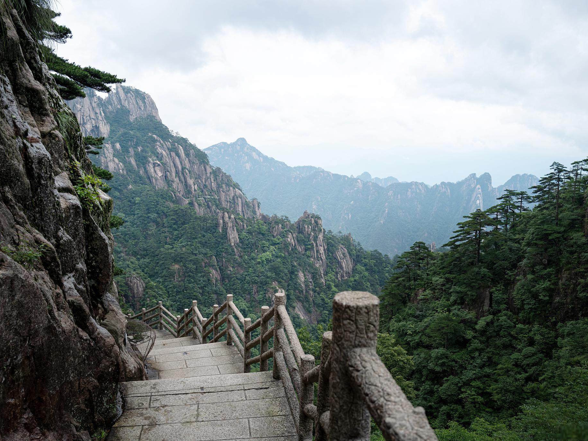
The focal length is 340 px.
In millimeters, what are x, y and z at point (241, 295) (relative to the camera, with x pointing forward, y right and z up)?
(46398, -7391, -10436)

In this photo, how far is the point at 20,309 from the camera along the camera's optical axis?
2063 millimetres

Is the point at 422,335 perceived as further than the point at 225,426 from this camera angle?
Yes

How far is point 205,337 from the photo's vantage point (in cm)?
799

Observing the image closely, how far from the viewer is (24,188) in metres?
2.79

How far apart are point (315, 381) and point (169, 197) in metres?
62.1

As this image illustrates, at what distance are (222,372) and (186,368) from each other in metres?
0.68

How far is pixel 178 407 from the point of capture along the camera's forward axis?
3.36m

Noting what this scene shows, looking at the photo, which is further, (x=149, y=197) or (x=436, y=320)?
(x=149, y=197)

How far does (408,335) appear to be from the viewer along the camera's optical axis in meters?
20.3

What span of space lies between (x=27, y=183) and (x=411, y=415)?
10.8ft

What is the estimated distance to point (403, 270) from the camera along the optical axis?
28.4 metres

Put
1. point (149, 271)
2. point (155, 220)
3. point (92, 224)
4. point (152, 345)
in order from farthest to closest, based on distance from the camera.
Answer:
point (155, 220) > point (149, 271) > point (152, 345) > point (92, 224)

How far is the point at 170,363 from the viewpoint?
603 centimetres

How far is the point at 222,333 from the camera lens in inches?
269

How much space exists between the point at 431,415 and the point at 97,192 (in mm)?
16083

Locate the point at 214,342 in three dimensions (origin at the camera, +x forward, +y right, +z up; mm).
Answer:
(7094, -1701, -2585)

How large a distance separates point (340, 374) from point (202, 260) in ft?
152

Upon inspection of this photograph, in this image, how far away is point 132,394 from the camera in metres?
3.57

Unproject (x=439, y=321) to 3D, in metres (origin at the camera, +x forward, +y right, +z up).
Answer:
(17.50, 7.39, -5.16)

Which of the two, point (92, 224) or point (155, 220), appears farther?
point (155, 220)

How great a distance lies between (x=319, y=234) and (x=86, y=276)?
58137 millimetres

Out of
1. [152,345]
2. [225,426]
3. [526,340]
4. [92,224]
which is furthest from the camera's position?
[526,340]
